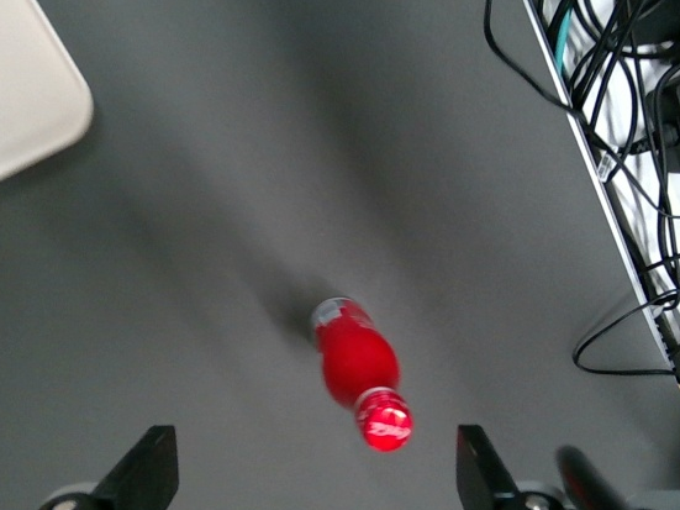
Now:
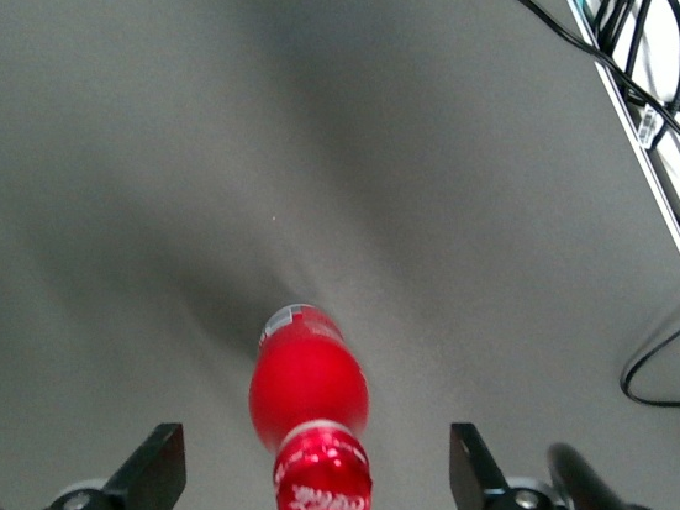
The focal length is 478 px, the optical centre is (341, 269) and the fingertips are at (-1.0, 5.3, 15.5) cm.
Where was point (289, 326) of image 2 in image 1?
[340, 319]
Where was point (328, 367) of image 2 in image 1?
[375, 351]
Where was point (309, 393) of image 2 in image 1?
[366, 369]
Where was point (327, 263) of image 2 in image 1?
[361, 268]
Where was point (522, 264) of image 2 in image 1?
[505, 269]
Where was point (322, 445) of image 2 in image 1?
[383, 400]
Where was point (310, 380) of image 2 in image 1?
[366, 361]
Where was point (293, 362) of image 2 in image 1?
[354, 349]
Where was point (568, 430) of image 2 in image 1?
[532, 390]
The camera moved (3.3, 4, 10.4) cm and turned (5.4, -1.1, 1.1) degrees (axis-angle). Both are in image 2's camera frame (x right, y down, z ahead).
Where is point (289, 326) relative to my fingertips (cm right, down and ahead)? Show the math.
In image 1: (340, 319)
Lens distortion: small
Corrected for the turn = (340, 319) rotated by (-5.4, 1.1, -1.1) degrees = (351, 365)
Disparity in x = 351 - 289 = 62 px
Pixels from centre = 351 - 341 = 10 px
Depth = (focal length × move right - pixels from centre × move ahead) / disparity = (478 × 3.3 - 10 × 10.4) / 62 = (1577.4 - 104) / 62 = 1473.4 / 62 = 23.8 cm
Right of the camera = (x - centre x) × depth / focal length = (289 - 341) × 23.8 / 478 = -2.6 cm
Down from the camera = (y - centre y) × depth / focal length = (326 - 269) × 23.8 / 478 = 2.8 cm
Offset = (right, down, depth) - fingertips = (-2.6, 2.8, 23.8) - (-1.0, 5.3, 15.5) = (-1.6, -2.5, 8.3) cm
Is that point where the fingertips would close? no
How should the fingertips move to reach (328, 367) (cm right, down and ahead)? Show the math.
In image 1: (375, 351)
Lens distortion: small
Corrected for the turn = (375, 351) rotated by (-5.4, 1.1, -1.1) degrees = (387, 398)
Disparity in x = 387 - 328 = 59 px
Pixels from centre = 387 - 341 = 46 px
Depth = (focal length × move right - pixels from centre × move ahead) / disparity = (478 × 3.3 - 46 × 10.4) / 59 = (1577.4 - 478.4) / 59 = 1099 / 59 = 18.6 cm
Right of the camera = (x - centre x) × depth / focal length = (328 - 341) × 18.6 / 478 = -0.5 cm
Down from the camera = (y - centre y) × depth / focal length = (367 - 269) × 18.6 / 478 = 3.8 cm
Offset = (right, down, depth) - fingertips = (-0.5, 3.8, 18.6) - (-1.0, 5.3, 15.5) = (0.5, -1.5, 3.1) cm
Is that point where the fingertips would close? no
